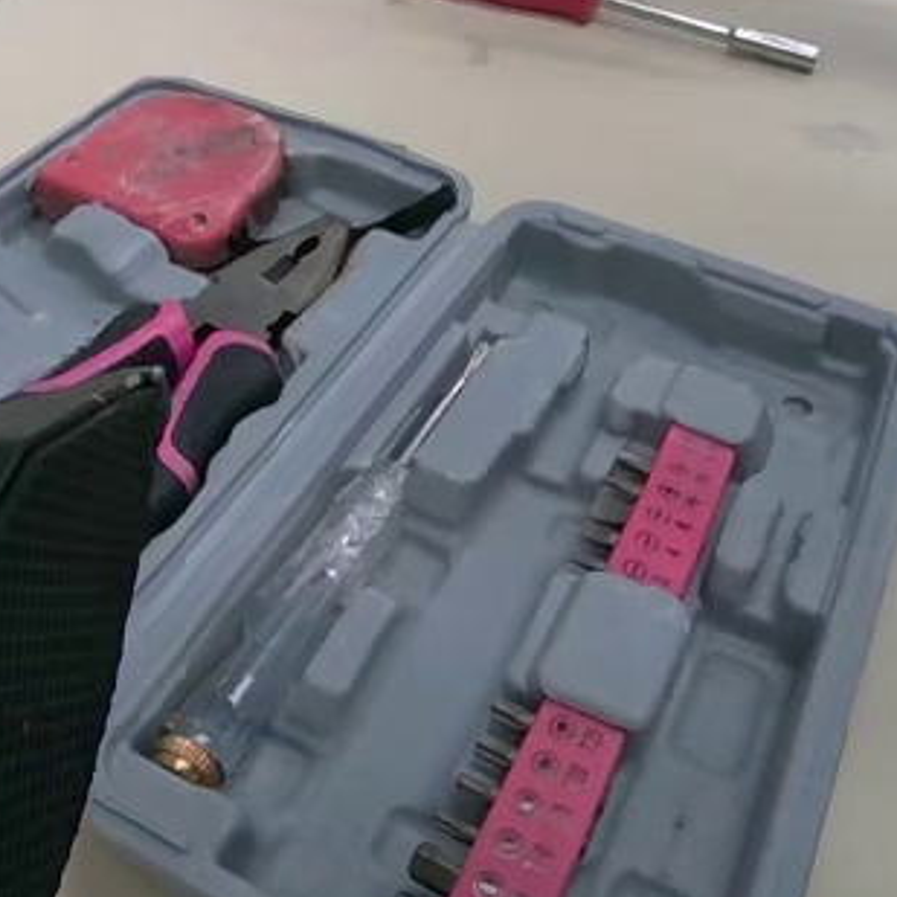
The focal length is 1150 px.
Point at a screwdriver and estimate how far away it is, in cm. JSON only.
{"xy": [204, 744], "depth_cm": 19.7}
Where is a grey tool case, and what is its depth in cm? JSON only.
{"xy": [628, 335], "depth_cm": 29.9}
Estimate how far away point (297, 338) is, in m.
0.275
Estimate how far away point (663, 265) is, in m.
0.302
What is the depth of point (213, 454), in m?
0.248
